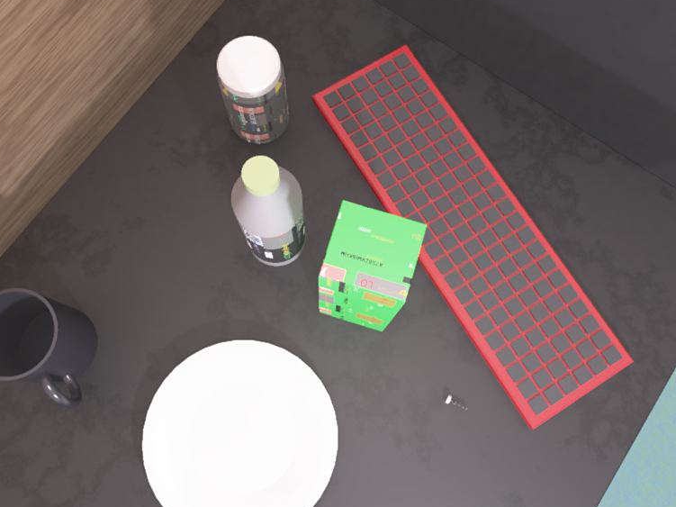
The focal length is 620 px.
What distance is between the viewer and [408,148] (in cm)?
69.3

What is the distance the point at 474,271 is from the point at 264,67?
0.989ft

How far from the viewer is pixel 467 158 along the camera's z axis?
692mm

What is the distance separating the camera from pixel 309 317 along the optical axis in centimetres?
66.1

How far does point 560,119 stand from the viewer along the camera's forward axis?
72.6cm

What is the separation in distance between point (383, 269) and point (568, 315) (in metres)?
0.27

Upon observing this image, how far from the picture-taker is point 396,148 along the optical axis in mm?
696

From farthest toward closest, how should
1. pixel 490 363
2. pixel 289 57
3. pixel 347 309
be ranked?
pixel 289 57 > pixel 490 363 > pixel 347 309

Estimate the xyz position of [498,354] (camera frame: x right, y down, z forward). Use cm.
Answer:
(16.6, 10.4, 64.0)

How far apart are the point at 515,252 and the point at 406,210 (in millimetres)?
126

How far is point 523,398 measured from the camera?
0.63 meters

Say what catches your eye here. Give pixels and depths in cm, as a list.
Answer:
- box (368, 266): 48.4 cm
- bottle (269, 211): 52.4 cm
- mug (26, 339): 64.3 cm
- plate (239, 438): 62.5 cm

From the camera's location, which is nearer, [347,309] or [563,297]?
[347,309]

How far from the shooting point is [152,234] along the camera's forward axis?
679 millimetres

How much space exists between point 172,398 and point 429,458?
26.9 centimetres

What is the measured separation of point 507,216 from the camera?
2.231ft

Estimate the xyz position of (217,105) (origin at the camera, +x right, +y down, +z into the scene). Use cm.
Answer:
(-14.1, -17.2, 71.9)

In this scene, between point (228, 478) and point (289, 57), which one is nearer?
point (228, 478)
